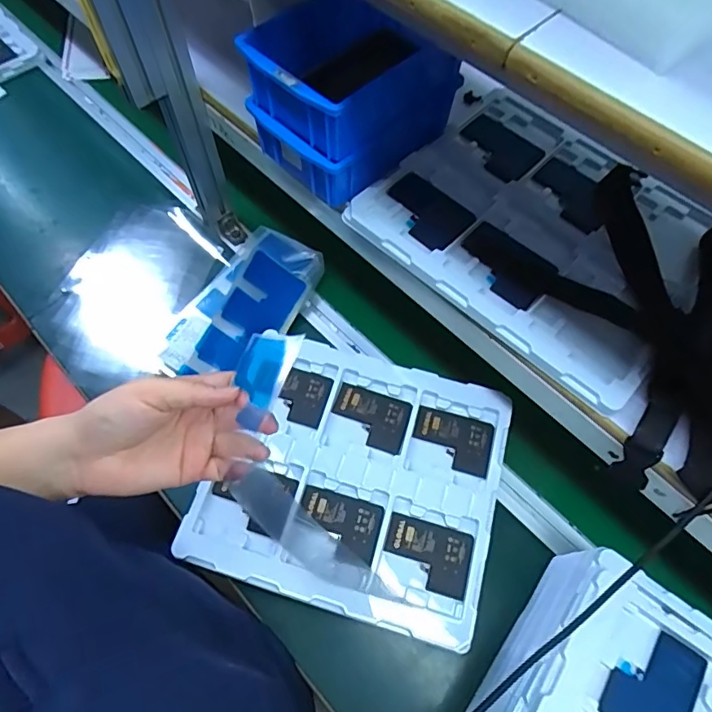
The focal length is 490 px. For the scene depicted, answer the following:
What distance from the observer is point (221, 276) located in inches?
27.95

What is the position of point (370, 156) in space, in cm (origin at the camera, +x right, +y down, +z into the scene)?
(1.4, -19.5, 48.4)

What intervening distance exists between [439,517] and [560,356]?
0.731 feet

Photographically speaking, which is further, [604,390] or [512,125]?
[512,125]

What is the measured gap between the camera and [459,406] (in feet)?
1.932

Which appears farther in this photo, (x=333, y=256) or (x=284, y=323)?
(x=333, y=256)

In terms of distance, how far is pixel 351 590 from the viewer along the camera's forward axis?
50.7 centimetres

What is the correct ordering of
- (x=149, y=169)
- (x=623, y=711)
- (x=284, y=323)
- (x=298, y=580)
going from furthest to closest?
(x=149, y=169) → (x=284, y=323) → (x=298, y=580) → (x=623, y=711)

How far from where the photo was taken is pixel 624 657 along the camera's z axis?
429mm

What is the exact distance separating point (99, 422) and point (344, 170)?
0.312 m

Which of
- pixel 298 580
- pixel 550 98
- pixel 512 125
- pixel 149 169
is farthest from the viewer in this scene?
pixel 149 169

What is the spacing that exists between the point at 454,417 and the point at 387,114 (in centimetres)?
33.5

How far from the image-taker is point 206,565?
20.15 inches

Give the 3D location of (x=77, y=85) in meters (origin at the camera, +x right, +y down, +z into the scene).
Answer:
(-0.546, -0.531, 0.969)

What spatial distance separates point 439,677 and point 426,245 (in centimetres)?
46.7

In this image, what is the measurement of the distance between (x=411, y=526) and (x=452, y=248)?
29.7 centimetres

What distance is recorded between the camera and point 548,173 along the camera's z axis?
0.539m

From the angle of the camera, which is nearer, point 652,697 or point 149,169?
point 652,697

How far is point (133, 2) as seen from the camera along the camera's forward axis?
1.863ft

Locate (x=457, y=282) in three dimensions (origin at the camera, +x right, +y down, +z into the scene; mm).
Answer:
(96, -70, 467)

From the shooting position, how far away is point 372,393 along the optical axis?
600 millimetres

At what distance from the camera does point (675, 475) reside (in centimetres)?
39.5

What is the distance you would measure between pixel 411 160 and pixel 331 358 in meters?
0.246
